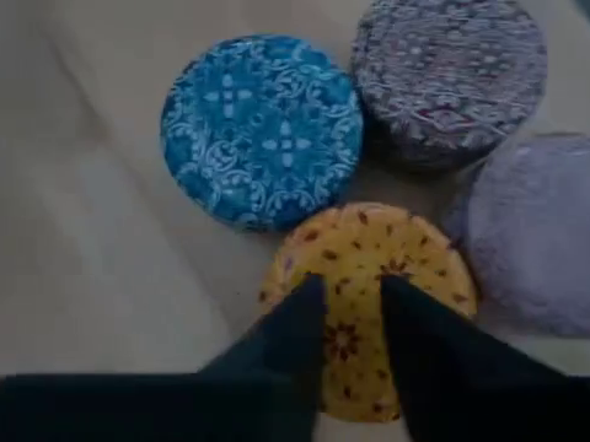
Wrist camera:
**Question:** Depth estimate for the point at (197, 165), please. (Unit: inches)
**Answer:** 4.7 inches.

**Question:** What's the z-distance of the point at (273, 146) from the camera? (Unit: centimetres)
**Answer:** 11.9 centimetres.

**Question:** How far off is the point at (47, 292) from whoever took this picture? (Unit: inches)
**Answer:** 8.0 inches.

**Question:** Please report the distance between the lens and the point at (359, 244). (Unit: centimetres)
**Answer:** 11.4 centimetres.

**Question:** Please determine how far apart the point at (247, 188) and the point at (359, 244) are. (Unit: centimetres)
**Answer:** 3.6 centimetres.

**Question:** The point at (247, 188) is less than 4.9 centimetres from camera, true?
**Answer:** No.

